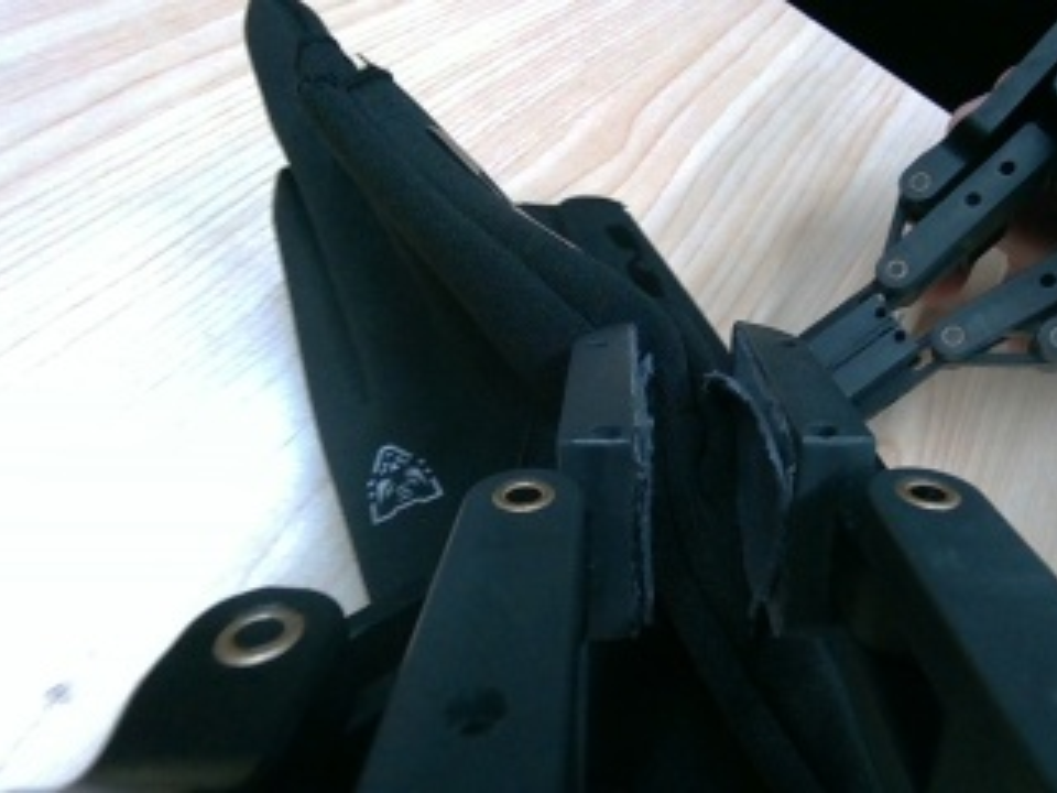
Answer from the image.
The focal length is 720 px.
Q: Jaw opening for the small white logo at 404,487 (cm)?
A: 1.3 centimeters
